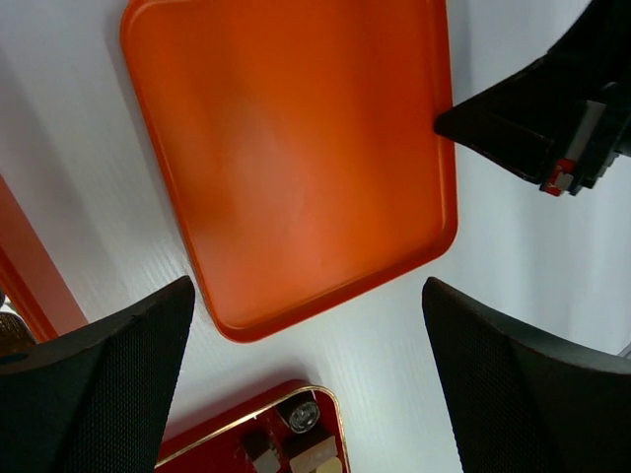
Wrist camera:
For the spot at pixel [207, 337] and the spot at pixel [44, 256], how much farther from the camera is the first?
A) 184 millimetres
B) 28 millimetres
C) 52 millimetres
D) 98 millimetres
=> C
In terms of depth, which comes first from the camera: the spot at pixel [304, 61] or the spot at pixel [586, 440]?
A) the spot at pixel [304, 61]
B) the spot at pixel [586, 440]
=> B
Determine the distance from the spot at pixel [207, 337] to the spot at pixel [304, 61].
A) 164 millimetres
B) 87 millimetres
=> A
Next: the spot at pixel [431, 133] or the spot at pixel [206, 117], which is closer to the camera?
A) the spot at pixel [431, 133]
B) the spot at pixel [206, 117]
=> B
